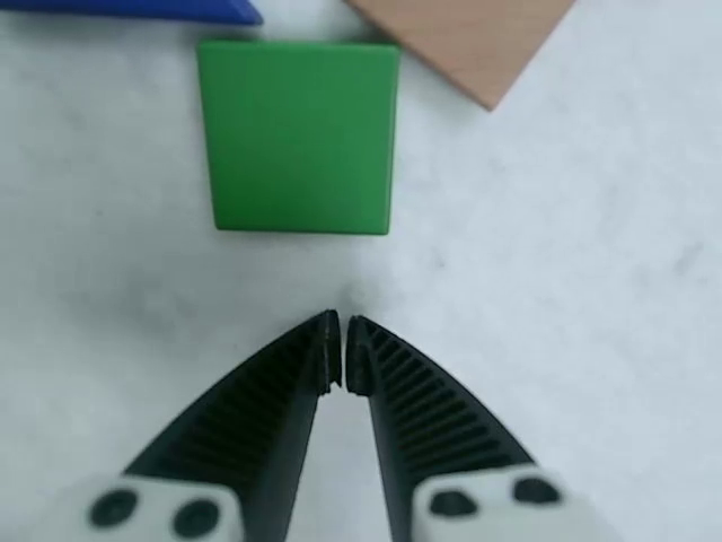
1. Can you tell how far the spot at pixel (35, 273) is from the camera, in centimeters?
11.9
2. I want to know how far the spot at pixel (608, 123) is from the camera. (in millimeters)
101
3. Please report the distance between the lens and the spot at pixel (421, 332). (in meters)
0.120
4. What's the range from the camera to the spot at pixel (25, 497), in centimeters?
14.5
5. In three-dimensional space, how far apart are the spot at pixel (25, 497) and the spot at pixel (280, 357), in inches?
4.0
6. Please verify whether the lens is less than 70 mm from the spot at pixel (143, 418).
no
